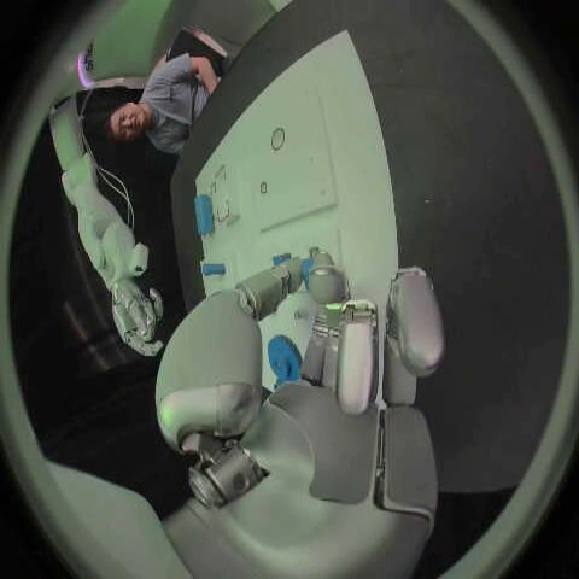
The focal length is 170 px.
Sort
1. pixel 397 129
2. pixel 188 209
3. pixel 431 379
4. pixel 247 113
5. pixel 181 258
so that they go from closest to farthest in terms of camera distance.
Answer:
pixel 397 129, pixel 431 379, pixel 247 113, pixel 188 209, pixel 181 258

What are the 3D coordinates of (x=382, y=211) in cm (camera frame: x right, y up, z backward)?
(7.5, 5.3, -11.8)

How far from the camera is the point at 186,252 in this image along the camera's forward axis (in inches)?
15.28

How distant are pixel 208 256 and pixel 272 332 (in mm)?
188

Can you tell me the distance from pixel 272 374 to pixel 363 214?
20.4cm

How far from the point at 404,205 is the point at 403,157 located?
3.3 cm

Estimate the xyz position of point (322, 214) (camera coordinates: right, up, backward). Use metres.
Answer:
(0.029, 0.059, -0.149)

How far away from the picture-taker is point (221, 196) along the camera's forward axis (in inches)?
8.72

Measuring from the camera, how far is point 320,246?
15.5 cm

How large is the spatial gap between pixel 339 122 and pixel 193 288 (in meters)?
0.423

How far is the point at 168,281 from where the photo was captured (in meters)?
0.518

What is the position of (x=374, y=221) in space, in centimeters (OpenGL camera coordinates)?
(6.9, 4.7, -12.3)

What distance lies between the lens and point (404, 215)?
10.9 centimetres

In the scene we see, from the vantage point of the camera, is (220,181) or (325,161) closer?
(325,161)

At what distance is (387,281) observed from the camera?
0.408 ft

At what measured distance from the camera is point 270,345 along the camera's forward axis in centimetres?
20.5

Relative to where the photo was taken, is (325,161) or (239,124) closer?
(325,161)

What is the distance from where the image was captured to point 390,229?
117mm

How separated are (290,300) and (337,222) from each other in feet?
0.282

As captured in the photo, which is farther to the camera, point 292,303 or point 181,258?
point 181,258

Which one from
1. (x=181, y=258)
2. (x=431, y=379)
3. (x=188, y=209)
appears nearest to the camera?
(x=431, y=379)

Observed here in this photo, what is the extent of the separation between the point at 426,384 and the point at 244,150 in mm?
311

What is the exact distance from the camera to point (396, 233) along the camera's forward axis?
0.116 meters
